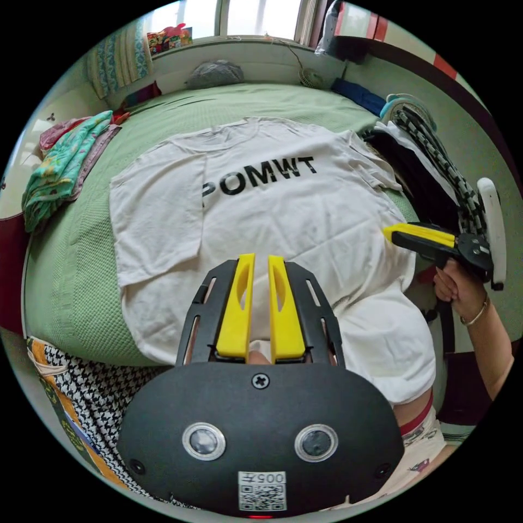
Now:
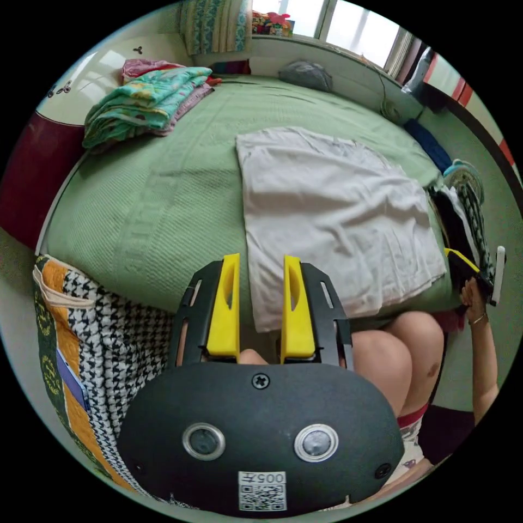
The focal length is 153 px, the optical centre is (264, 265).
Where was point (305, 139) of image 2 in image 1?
[179, 143]
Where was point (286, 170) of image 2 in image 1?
[148, 192]
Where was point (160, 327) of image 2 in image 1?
[130, 374]
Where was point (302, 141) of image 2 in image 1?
[174, 149]
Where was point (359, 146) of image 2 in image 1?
[253, 121]
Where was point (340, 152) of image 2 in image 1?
[222, 137]
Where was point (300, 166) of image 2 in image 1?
[164, 180]
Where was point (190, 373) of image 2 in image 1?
on the gripper
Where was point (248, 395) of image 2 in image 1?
on the gripper
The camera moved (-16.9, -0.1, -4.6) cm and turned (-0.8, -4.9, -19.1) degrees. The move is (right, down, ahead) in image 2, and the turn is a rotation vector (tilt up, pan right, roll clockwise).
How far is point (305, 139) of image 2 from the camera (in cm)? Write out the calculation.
In image 1: (179, 143)
Lens distortion: too large to triangulate
Depth ≈ 29.1 cm
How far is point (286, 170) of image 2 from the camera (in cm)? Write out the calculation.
In image 1: (148, 192)
Lens distortion: too large to triangulate
Depth ≈ 25.5 cm
